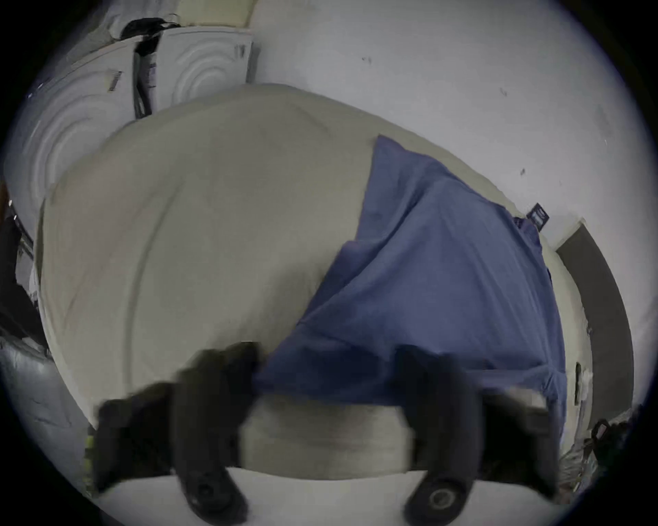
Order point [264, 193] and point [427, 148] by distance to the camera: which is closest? Point [264, 193]
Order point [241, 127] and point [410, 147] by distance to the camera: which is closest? Point [241, 127]
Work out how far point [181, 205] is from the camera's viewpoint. 156 mm
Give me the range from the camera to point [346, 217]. 198 mm
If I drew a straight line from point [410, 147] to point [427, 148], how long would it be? 161 mm
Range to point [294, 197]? 196 mm
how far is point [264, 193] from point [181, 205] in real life 90 mm
